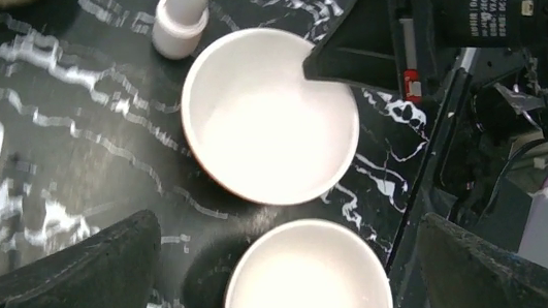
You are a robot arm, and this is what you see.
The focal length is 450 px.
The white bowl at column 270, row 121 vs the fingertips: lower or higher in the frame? In the frame, the white bowl at column 270, row 121 appears higher than the fingertips.
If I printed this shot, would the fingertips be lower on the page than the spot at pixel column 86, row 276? No.
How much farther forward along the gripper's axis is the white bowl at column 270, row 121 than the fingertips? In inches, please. About 6.1 inches.
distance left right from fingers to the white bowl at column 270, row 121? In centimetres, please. Roughly 1.5 centimetres to the left.
